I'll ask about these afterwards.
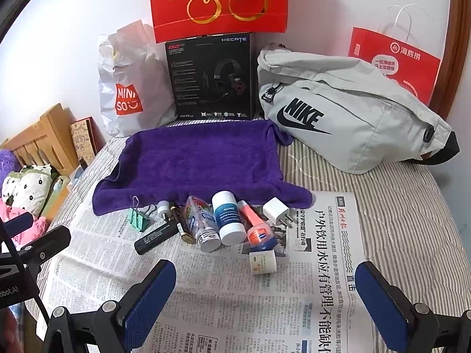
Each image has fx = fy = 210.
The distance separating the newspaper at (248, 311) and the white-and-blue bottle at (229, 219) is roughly 122 mm.
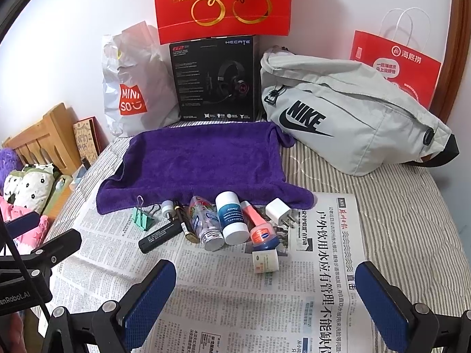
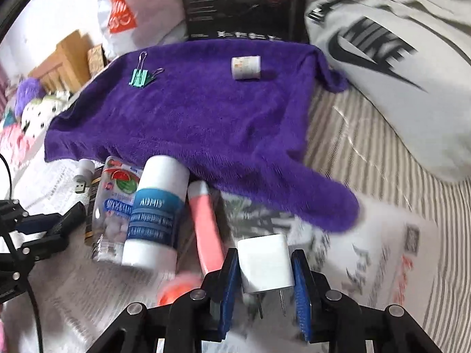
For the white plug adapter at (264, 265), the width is 25 mm.
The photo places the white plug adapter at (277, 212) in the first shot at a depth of 297 mm.
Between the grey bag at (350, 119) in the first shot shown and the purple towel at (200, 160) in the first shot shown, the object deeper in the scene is the purple towel.
